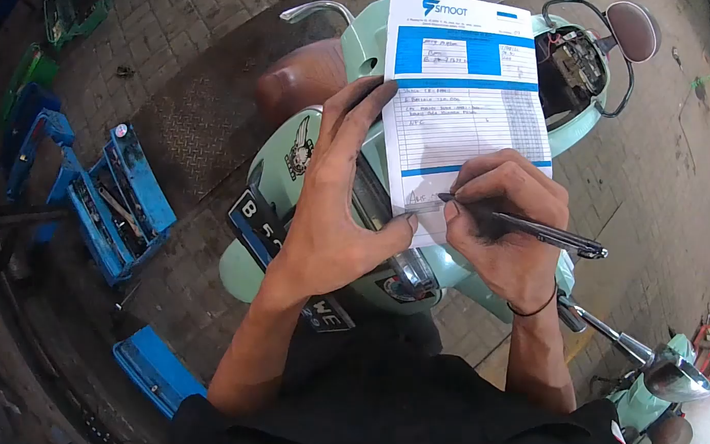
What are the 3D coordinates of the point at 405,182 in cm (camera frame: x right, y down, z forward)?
(4.0, -3.1, 24.7)

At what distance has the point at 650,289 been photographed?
5.357ft

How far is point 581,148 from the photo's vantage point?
1.474 meters

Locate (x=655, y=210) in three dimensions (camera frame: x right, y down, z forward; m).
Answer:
(2.247, -0.047, 1.587)

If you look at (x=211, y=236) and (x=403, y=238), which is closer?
(x=403, y=238)

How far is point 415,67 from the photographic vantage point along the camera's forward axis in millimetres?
231

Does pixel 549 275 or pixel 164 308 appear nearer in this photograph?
pixel 549 275

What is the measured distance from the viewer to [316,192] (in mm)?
215

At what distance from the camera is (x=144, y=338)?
1.179m

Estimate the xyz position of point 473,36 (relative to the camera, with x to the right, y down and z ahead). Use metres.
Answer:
(0.098, -0.160, 0.225)

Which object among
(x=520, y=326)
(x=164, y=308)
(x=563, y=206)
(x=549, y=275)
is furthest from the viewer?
(x=164, y=308)

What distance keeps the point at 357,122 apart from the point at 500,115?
0.127 meters

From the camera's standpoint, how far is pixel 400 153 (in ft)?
0.788

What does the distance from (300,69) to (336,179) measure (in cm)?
91.3

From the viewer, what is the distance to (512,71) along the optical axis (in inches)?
9.26

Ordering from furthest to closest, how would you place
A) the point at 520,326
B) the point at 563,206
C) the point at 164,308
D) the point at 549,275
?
the point at 164,308 > the point at 520,326 > the point at 549,275 > the point at 563,206

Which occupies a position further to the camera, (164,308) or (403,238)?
(164,308)

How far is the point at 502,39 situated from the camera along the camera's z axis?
22.6 cm

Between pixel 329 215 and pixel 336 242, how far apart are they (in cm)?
1.9

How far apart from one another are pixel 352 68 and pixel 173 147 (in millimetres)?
1278

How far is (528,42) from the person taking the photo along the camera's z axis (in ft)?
0.746

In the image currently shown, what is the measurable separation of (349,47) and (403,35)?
13.2 cm

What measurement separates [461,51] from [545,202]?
14.7 cm
